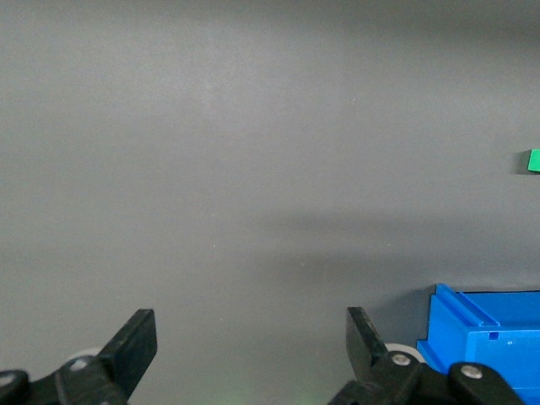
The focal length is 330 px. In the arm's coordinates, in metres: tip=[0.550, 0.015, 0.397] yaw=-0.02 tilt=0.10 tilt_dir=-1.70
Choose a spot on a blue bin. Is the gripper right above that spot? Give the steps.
Blue bin: pixel (490, 329)
Going straight down, the gripper lands at: (269, 199)
Gap right in the picture ≈ 0.311 m
Gap up in the picture ≈ -0.169 m
Picture right, in the arm's axes = (cos(yaw), sin(yaw)) = (cos(-0.02), sin(-0.02)) = (1.000, -0.020)
Picture up, in the arm's axes = (-sin(yaw), cos(yaw)) = (0.020, 1.000)
Move = gap right × picture right + gap up × picture up = 0.311 × (1.000, -0.020) + (-0.169) × (0.020, 1.000) = (0.308, -0.175) m
Goal = tip + move = (0.550, 0.015) + (0.308, -0.175) = (0.858, -0.160) m
Length of the move = √(0.308² + (-0.175)²) = 0.354 m
Lined up (within 0.02 m)? 0.354 ≥ 0.02, so no
